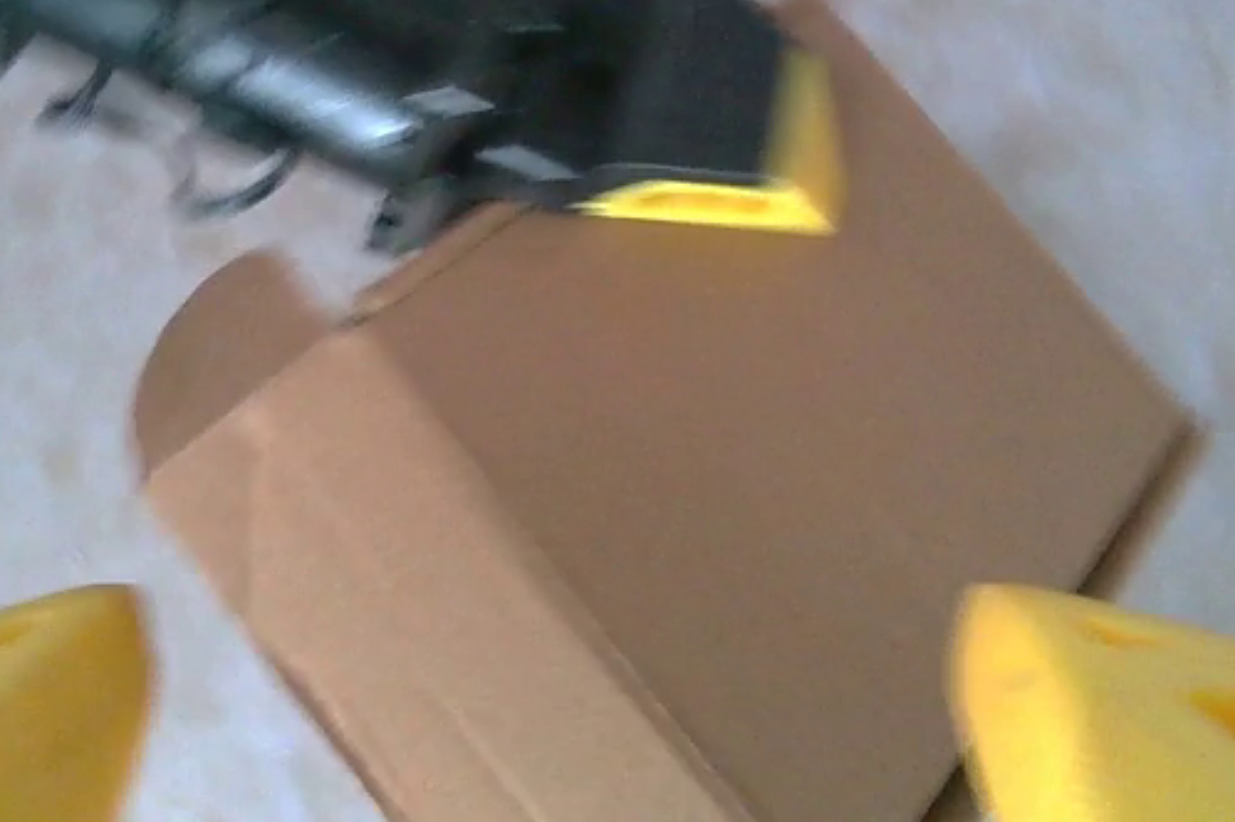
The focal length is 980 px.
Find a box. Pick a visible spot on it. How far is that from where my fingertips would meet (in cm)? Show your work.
Where the fingertips would meet: pixel (559, 636), depth ≈ 9.3 cm
Box: pixel (751, 481), depth ≈ 20.2 cm
Ahead = object depth − fingertip depth = 20.2 − 9.3 = 10.9 cm
Right of the fingertips ≈ 4.1 cm
Down from the fingertips ≈ 0.9 cm
Distance = √(ahead² + right² + down²) = √(10.9² + 4.1² + 0.9²) = 11.7 cm
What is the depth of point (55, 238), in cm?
45.3
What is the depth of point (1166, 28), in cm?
45.9
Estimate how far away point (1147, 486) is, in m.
0.242
